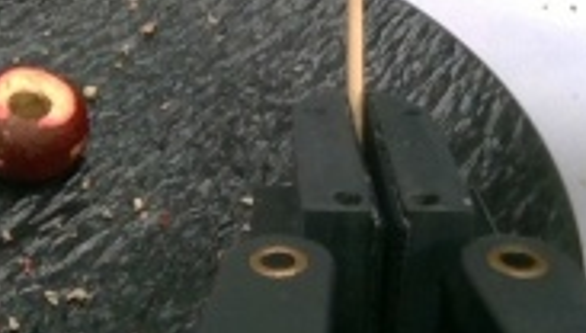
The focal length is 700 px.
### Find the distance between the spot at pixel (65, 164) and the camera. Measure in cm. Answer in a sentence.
The depth of the spot at pixel (65, 164) is 18.1 centimeters.

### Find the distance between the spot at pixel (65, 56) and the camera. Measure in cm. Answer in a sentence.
The depth of the spot at pixel (65, 56) is 20.9 centimeters.

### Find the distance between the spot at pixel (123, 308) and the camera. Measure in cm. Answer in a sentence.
The depth of the spot at pixel (123, 308) is 16.4 centimeters.

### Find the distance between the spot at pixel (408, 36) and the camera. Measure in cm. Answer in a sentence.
The depth of the spot at pixel (408, 36) is 23.9 centimeters.

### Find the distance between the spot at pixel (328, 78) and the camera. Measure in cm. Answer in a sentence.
The depth of the spot at pixel (328, 78) is 23.0 centimeters.

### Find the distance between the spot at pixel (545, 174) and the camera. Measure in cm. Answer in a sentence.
The depth of the spot at pixel (545, 174) is 20.5 centimeters.

